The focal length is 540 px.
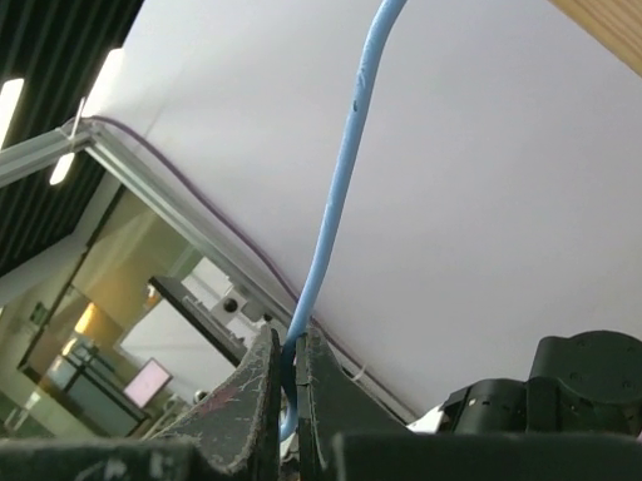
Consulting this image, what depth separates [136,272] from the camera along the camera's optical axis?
422.6cm

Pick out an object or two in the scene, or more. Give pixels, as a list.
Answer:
- blue wire (345, 168)

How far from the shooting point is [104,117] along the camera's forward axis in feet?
2.685

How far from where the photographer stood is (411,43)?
24.36 inches

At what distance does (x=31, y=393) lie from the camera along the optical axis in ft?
13.954

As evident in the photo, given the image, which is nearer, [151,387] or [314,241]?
[314,241]

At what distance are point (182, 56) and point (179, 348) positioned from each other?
3277mm

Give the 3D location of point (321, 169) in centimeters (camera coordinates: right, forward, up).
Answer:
(0.1, 72.8, 9.4)

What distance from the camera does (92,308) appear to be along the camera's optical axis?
4320 millimetres

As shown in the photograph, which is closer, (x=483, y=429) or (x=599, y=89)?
(x=483, y=429)

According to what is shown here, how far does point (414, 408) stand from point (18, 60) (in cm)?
250.4

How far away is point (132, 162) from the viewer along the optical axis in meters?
0.812

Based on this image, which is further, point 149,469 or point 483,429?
point 483,429

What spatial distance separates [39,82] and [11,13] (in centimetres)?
56.7

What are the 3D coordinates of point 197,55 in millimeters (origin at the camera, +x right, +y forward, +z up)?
(-163, 719, 243)

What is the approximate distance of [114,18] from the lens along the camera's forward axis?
117.34 inches

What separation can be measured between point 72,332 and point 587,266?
14.303ft

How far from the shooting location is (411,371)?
826 millimetres
